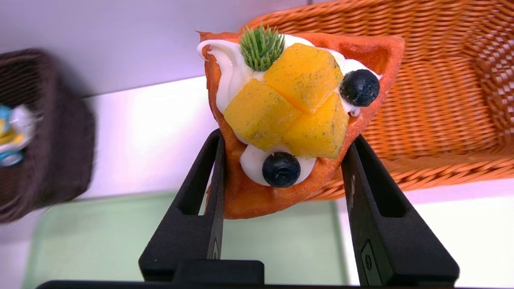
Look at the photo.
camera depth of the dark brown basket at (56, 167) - 0.288m.
